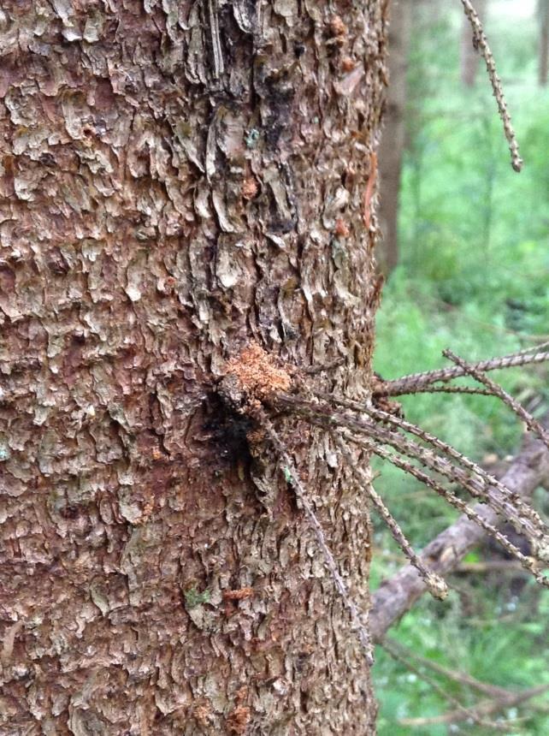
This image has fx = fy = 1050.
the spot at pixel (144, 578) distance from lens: 526 millimetres
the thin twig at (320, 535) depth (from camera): 493 millimetres
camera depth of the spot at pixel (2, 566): 507 millimetres
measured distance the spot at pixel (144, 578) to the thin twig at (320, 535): 97 millimetres
